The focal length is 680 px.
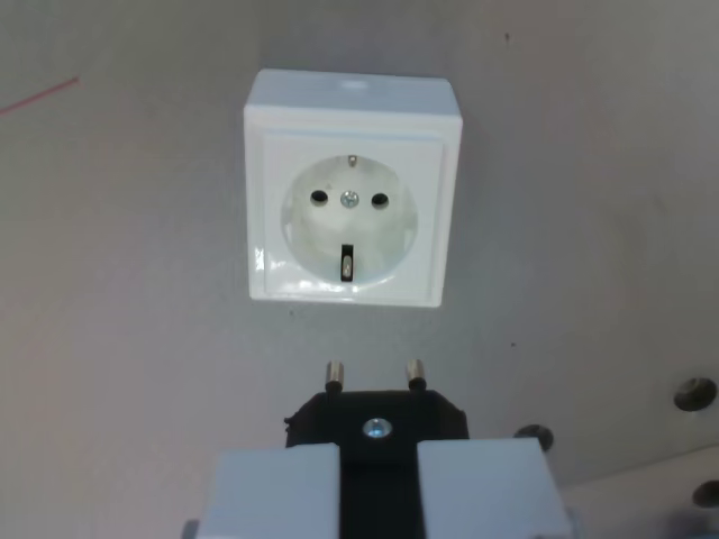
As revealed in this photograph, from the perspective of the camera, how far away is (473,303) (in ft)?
0.88

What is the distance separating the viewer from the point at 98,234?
252mm

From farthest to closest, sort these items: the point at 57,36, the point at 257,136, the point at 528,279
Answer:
the point at 528,279 → the point at 57,36 → the point at 257,136

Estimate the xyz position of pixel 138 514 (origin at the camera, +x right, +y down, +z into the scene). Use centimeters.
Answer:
(-10.2, 10.6, 31.7)

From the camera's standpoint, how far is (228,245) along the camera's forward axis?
255mm

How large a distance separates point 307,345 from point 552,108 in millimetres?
128

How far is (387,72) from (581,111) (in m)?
0.07

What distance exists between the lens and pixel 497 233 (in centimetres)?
25.4

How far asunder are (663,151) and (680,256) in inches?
1.70

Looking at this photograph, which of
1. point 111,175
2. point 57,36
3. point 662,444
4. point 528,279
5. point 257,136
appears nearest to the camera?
point 257,136

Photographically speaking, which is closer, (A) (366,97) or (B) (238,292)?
(A) (366,97)

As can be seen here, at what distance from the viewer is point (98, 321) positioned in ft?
0.88

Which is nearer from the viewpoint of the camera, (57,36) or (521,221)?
(57,36)

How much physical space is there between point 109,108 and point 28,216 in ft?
0.17

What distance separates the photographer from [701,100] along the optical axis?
23.3 cm

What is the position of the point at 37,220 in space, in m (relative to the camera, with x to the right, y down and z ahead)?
(-0.117, -0.023, 0.250)

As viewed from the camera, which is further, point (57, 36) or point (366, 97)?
point (57, 36)

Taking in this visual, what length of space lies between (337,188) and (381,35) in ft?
0.18

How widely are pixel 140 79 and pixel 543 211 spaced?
0.483 feet

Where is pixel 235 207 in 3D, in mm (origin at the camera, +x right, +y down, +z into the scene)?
(-46, -28, 248)

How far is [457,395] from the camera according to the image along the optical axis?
287 millimetres

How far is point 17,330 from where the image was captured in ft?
0.89

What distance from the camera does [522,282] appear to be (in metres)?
0.26
